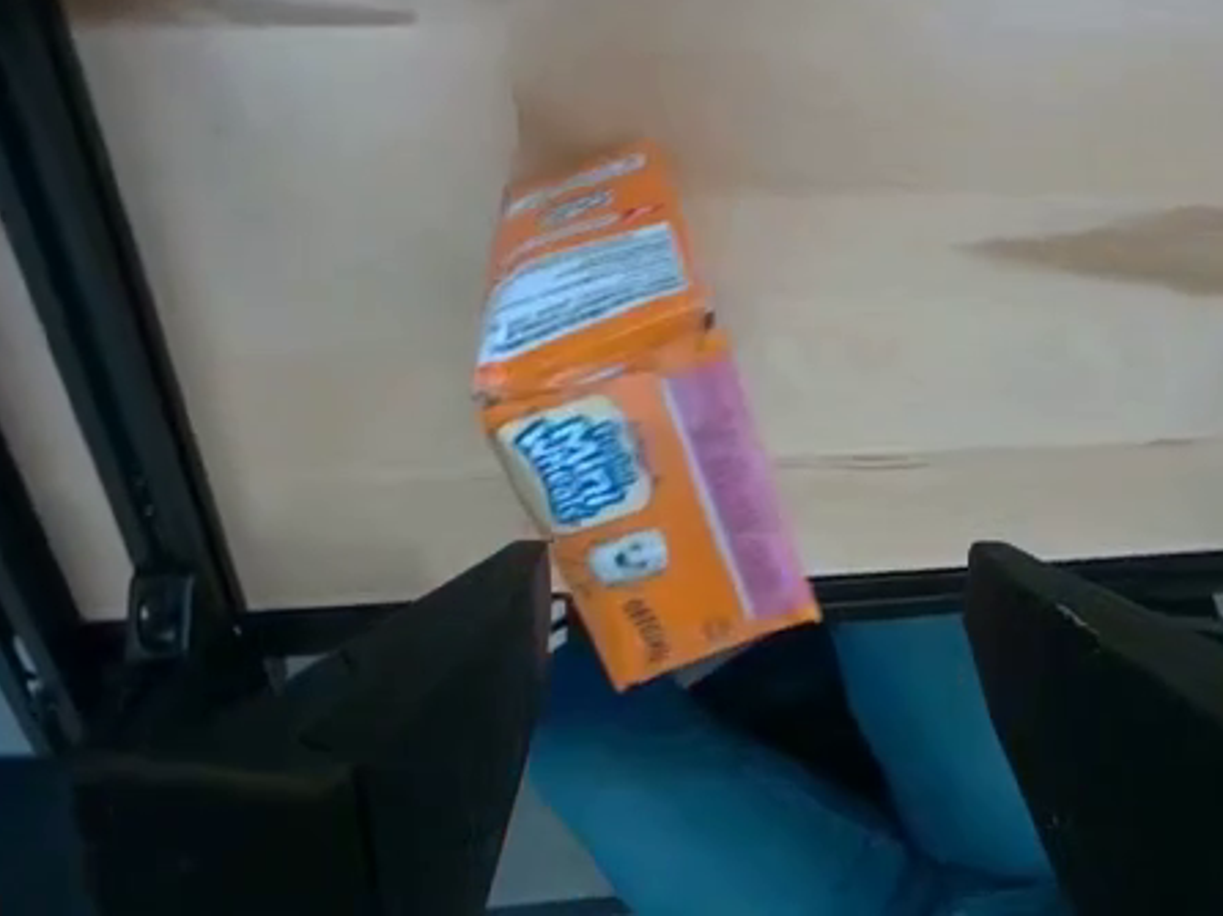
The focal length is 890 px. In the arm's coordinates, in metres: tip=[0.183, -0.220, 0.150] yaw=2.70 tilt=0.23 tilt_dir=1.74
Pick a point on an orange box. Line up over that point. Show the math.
Orange box: at (618, 423)
Going straight down, the gripper lands at: (716, 413)
Gap right in the image ≈ -0.016 m
Gap up in the image ≈ 0.000 m
Image right, in the arm's axes = (cos(yaw), sin(yaw)) = (cos(2.70), sin(2.70)) = (-0.904, 0.427)
Image up, in the arm's axes = (-sin(yaw), cos(yaw)) = (-0.427, -0.904)
Move = gap right · image right + gap up · image up = -0.016 · (-0.904, 0.427) + 0.000 · (-0.427, -0.904) = (0.014, -0.007) m
Target = tip + move = (0.183, -0.220) + (0.014, -0.007) = (0.197, -0.227) m
Length of the move = √(0.014² + (-0.007)²) = 0.016 m
Lined up to begin with (within 0.02 m)? 0.016 < 0.02, so yes
